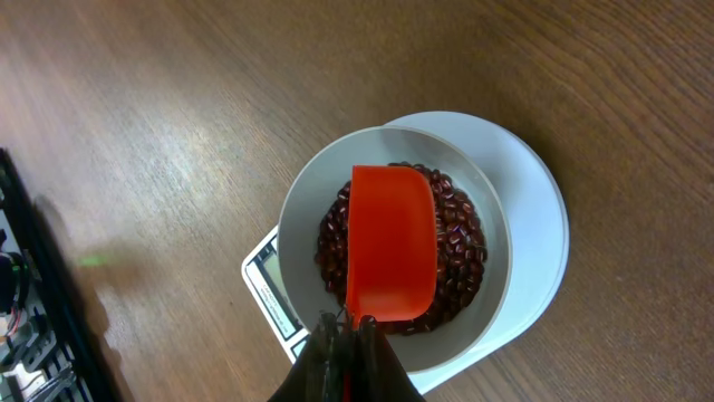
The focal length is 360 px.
Tell me the distance from the camera to point 412,338. Give it in cm.
=> Approx. 19 cm.
Which one's nearer, point 551,117 or the scale @ 543,225?
=> The scale @ 543,225.
Compute the depth of the bowl @ 292,228 in camera coordinates. Give it in cm.
=> Approx. 20 cm.
I need to know: is point 162,103 nearer the camera than point 710,185 is? Answer yes or no.
=> No.
I want to know how far the bowl @ 292,228 is from the scale @ 543,225. Give it in cm.
=> Approx. 13 cm.
Estimate the distance from the camera to point 503,185. Give it in cm.
=> Approx. 19 cm.
Say how far point 412,338 is from point 484,344. Give it in cm.
=> Approx. 4 cm.
